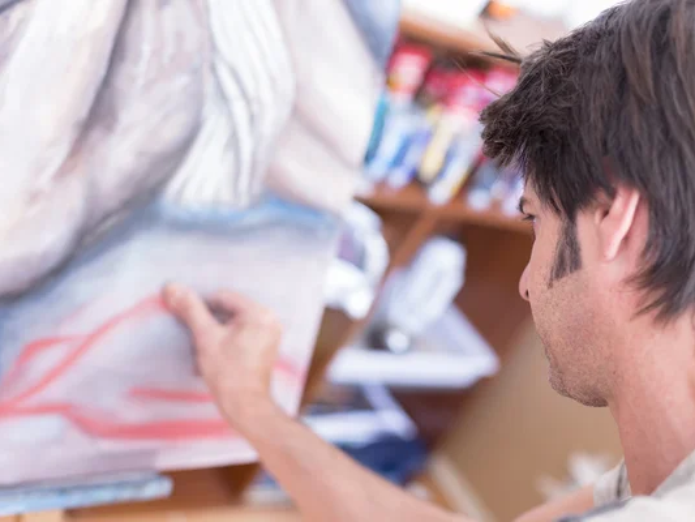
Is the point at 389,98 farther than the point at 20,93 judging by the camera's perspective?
Yes

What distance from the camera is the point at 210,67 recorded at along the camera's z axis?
827 millimetres

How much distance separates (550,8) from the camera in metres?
1.47

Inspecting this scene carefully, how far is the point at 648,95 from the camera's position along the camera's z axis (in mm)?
676

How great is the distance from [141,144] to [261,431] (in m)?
0.42

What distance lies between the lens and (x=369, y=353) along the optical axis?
1.61 metres

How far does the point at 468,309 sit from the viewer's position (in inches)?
76.4

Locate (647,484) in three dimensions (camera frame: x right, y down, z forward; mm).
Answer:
(335, 250, 765)

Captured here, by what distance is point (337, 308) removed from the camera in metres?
1.44

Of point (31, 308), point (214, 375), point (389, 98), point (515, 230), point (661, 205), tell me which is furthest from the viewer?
point (515, 230)

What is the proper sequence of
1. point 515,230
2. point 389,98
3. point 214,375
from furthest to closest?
point 515,230 > point 389,98 > point 214,375

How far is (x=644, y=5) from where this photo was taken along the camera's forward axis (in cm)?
71

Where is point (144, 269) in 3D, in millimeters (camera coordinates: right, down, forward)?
(-266, 11, 885)

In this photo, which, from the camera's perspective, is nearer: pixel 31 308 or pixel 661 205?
pixel 661 205

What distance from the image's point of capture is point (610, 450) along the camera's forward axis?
5.79 feet

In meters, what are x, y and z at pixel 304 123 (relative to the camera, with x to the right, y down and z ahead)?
(-0.06, -0.19, 0.95)

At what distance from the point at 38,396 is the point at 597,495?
0.74 metres

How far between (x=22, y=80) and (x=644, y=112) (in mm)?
636

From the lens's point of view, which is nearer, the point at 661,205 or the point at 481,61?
the point at 661,205

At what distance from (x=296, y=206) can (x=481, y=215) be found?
0.60 metres

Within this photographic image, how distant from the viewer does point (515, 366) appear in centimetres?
203

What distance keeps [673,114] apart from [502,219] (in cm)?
86

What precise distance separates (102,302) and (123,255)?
66mm
